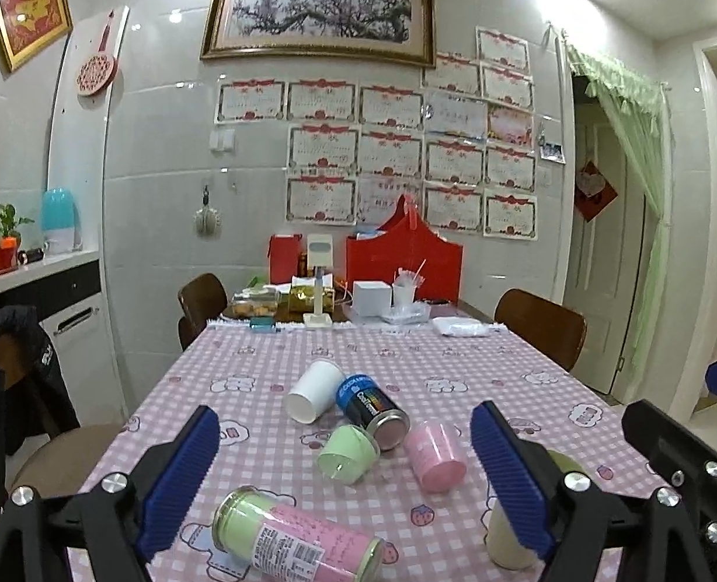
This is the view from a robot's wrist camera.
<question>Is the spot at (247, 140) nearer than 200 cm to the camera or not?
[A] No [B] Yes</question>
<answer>[B] Yes</answer>
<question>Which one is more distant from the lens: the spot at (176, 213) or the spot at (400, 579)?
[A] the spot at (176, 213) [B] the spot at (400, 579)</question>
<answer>[A] the spot at (176, 213)</answer>
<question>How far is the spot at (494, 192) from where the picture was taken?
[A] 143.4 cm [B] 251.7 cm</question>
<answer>[A] 143.4 cm</answer>
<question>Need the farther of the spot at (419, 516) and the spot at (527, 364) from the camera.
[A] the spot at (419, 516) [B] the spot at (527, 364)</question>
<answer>[B] the spot at (527, 364)</answer>
